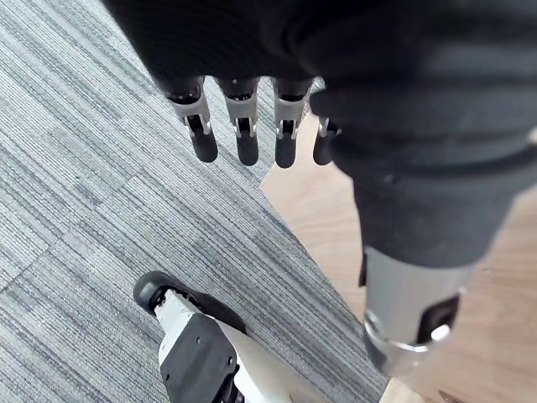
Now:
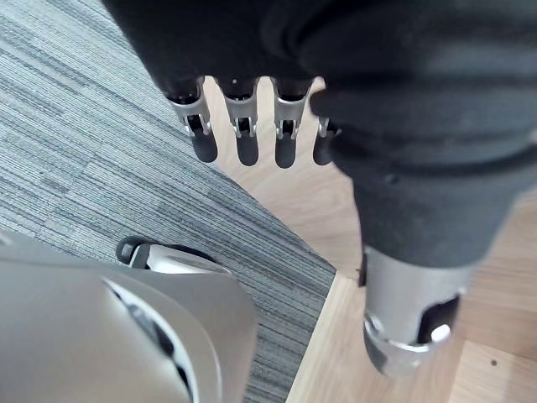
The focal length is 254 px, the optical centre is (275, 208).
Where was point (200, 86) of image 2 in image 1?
on the gripper
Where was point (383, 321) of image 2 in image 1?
on the gripper
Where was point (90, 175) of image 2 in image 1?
[130, 191]
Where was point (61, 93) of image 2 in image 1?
[124, 97]
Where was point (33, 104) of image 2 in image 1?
[92, 102]
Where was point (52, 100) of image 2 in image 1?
[113, 102]
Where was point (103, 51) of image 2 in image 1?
hidden
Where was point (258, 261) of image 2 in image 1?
[296, 337]
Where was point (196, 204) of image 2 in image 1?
[239, 247]
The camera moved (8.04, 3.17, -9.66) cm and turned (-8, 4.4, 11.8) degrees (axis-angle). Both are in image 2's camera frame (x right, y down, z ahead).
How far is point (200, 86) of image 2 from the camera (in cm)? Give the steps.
Match in image 1: it moves with the camera, so can't triangulate
Estimated depth ≈ 10.8 cm
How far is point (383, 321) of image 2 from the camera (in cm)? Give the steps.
Match in image 1: it moves with the camera, so can't triangulate
Estimated depth ≈ 6.0 cm
